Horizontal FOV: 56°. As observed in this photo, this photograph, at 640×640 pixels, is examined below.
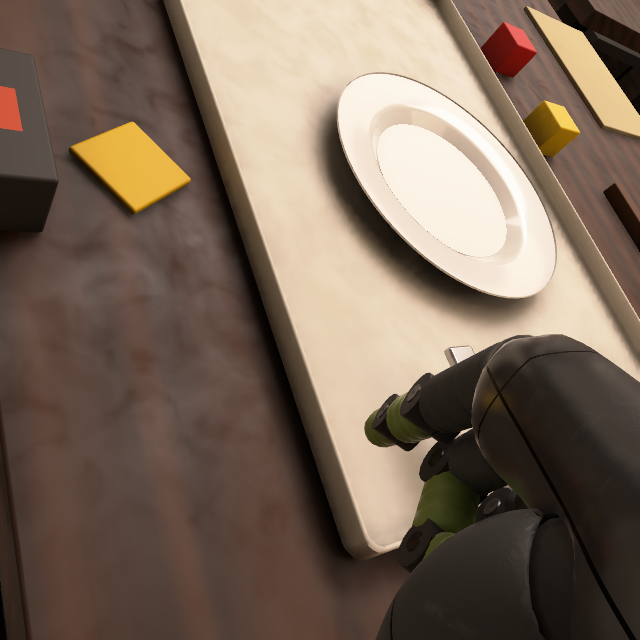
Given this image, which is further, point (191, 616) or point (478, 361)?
point (191, 616)

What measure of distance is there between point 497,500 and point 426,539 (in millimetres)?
32

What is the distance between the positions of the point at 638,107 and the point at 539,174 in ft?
4.98

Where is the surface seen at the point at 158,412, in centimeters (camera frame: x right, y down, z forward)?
(-7.5, 4.3, 28.1)

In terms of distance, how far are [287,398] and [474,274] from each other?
192 millimetres

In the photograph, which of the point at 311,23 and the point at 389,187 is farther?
the point at 311,23

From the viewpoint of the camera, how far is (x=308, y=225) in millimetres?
399

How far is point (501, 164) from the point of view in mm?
560

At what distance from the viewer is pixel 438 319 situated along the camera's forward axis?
0.42 metres

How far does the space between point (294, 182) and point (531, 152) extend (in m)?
0.33

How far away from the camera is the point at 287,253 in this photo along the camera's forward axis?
37.5 cm

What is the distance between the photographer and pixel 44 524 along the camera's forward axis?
0.765 ft

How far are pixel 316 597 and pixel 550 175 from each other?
1.609ft

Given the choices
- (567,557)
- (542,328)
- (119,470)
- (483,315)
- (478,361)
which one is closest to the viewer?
(567,557)

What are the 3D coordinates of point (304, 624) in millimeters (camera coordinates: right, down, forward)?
(-7, 135, 267)

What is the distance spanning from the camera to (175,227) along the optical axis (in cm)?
34.2

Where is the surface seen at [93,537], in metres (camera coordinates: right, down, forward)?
(-0.090, 0.087, 0.240)

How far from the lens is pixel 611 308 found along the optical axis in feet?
1.85

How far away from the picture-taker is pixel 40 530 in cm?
23.1

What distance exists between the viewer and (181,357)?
302 mm

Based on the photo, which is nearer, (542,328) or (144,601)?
(144,601)

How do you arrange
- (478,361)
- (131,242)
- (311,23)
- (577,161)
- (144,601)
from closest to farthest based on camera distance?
(478,361), (144,601), (131,242), (311,23), (577,161)

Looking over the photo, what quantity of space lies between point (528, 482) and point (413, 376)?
27.7 cm
